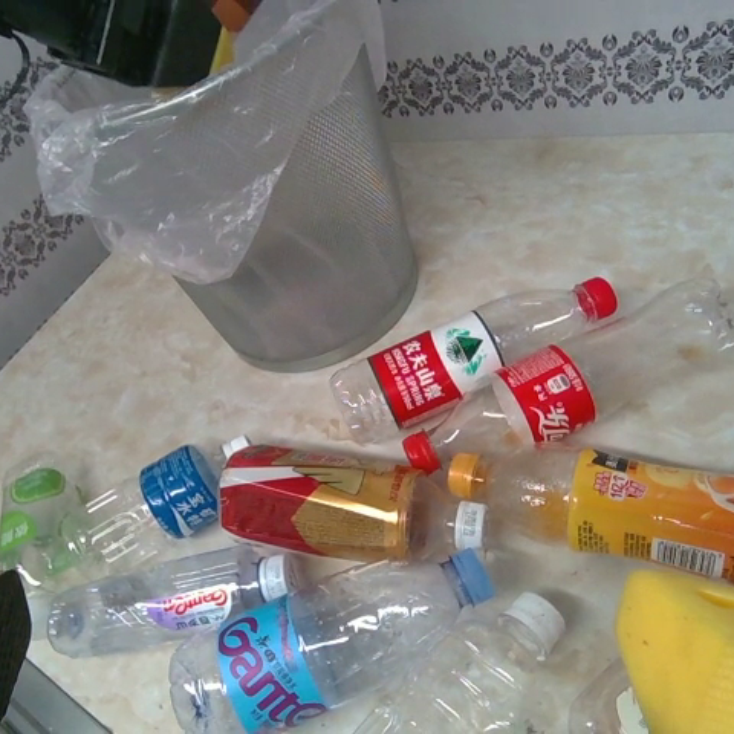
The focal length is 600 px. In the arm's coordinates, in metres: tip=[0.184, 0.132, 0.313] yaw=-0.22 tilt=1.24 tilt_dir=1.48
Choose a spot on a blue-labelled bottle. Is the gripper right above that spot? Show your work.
Blue-labelled bottle: pixel (303, 650)
Going straight down, the gripper lands: below the image
Error right in the image ~ -0.098 m
Error up in the image ~ 0.081 m
Image right, in the arm's axes = (cos(yaw), sin(yaw)) = (cos(-0.22), sin(-0.22)) = (0.976, -0.218)
Image up, in the arm's axes = (-sin(yaw), cos(yaw)) = (0.218, 0.976)
Move = error right * image right + error up * image up = -0.098 * (0.976, -0.218) + 0.081 * (0.218, 0.976) = (-0.078, 0.100) m
New position = tip + move = (0.184, 0.132) + (-0.078, 0.100) = (0.106, 0.232) m
Distance to move = sqrt((-0.078)**2 + 0.100**2) = 0.127 m
Lined up (within 0.02 m)? 0.127 >= 0.02, so no
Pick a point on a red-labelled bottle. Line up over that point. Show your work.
Red-labelled bottle: pixel (441, 367)
Going straight down, the gripper lands: below the image
Error right in the image ~ 0.007 m
Error up in the image ~ 0.272 m
Image right, in the arm's axes = (cos(yaw), sin(yaw)) = (cos(-0.22), sin(-0.22)) = (0.976, -0.218)
Image up, in the arm's axes = (-sin(yaw), cos(yaw)) = (0.218, 0.976)
Move = error right * image right + error up * image up = 0.007 * (0.976, -0.218) + 0.272 * (0.218, 0.976) = (0.066, 0.264) m
New position = tip + move = (0.184, 0.132) + (0.066, 0.264) = (0.250, 0.396) m
Distance to move = sqrt(0.066**2 + 0.264**2) = 0.272 m
Lined up already (within 0.02 m)? 0.272 >= 0.02, so no
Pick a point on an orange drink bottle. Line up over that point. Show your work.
Orange drink bottle: pixel (685, 520)
Going straight down, the gripper lands: below the image
Error right in the image ~ 0.116 m
Error up in the image ~ 0.122 m
Image right, in the arm's axes = (cos(yaw), sin(yaw)) = (cos(-0.22), sin(-0.22)) = (0.976, -0.218)
Image up, in the arm's axes = (-sin(yaw), cos(yaw)) = (0.218, 0.976)
Move = error right * image right + error up * image up = 0.116 * (0.976, -0.218) + 0.122 * (0.218, 0.976) = (0.140, 0.094) m
New position = tip + move = (0.184, 0.132) + (0.140, 0.094) = (0.324, 0.226) m
Distance to move = sqrt(0.140**2 + 0.094**2) = 0.169 m
Lined up already (within 0.02 m)? 0.169 >= 0.02, so no
